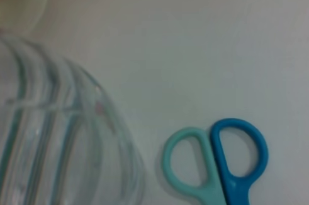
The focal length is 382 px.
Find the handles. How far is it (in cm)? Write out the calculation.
Pixel: (218, 159)
Opposite edges: (221, 178), (265, 167)
Span in the image = √((265 − 221)² + (178 − 167)²) = 45 px
True span ≈ 2.4 cm
Distance from the camera = focal length × true span ÷ span in the image = 382 × 2.4 ÷ 45 = 20.4 cm
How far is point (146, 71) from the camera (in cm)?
20.8
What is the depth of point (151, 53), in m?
0.210
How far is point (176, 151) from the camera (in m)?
0.200
